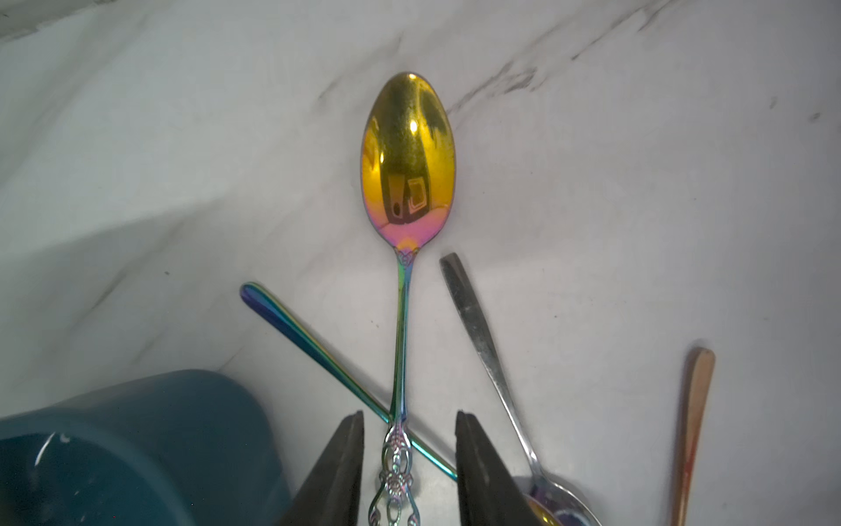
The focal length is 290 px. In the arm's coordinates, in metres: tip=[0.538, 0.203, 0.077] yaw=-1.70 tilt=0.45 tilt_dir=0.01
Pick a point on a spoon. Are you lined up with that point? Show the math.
Spoon: at (407, 143)
Where the gripper would land: (417, 368)
Gap right in the image ≈ -0.004 m
Gap up in the image ≈ 0.095 m
Image right, in the arm's axes = (cos(yaw), sin(yaw)) = (cos(-1.70), sin(-1.70)) = (-0.129, -0.992)
Image up, in the arm's axes = (-sin(yaw), cos(yaw)) = (0.992, -0.129)
Move = gap right × image right + gap up × image up = -0.004 × (-0.129, -0.992) + 0.095 × (0.992, -0.129) = (0.095, -0.008) m
Goal = tip + move = (0.538, 0.203) + (0.095, -0.008) = (0.633, 0.195) m
Length of the move = √(0.095² + (-0.008)²) = 0.095 m
Lined up (within 0.02 m)? 0.095 ≥ 0.02, so no
